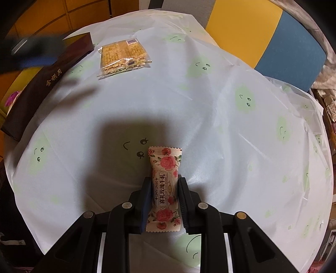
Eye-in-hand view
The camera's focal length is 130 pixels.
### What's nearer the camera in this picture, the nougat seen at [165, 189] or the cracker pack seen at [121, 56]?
The closer one is the nougat.

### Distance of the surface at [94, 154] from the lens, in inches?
Approximately 5.0 inches.

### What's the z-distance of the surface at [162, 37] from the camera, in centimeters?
Close to 22.6 centimeters.

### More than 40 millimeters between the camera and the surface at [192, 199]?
Yes

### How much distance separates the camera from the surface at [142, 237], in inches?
The camera is 3.9 inches from the surface at [142, 237].

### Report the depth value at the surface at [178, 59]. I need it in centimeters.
Depth: 19.2 centimeters.

